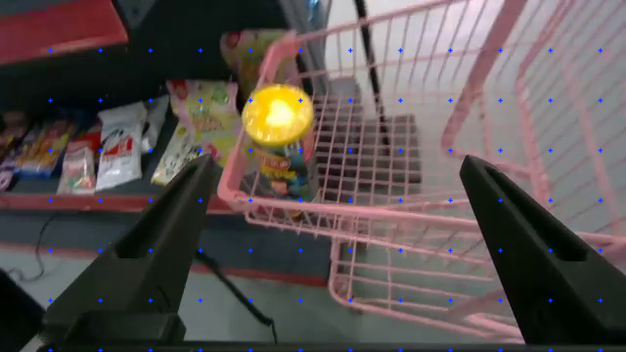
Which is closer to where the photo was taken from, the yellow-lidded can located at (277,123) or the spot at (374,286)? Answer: The yellow-lidded can located at (277,123)
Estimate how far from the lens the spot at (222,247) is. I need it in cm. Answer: 107.9 cm
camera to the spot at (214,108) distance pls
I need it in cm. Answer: 56.7 cm
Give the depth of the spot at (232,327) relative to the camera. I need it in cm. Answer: 106.9 cm
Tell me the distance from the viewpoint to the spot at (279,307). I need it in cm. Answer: 105.0 cm
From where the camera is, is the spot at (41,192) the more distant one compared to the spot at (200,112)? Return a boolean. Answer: True
